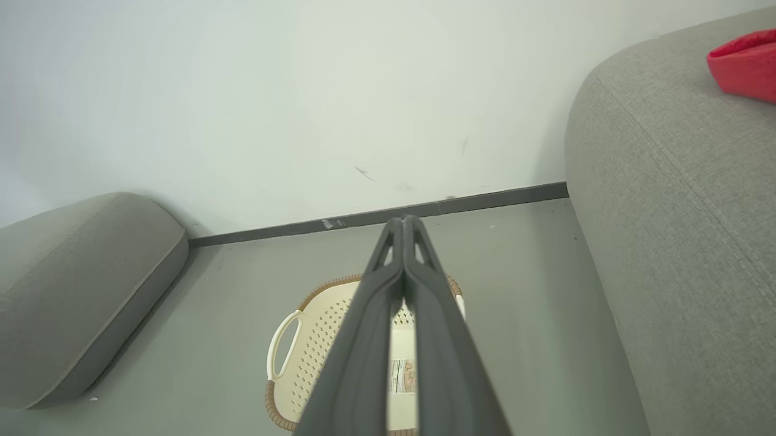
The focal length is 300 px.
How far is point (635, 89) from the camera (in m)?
0.307
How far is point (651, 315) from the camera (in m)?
0.242
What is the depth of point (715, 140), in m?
0.215
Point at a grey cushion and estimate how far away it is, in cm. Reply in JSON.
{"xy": [78, 278], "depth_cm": 69.2}
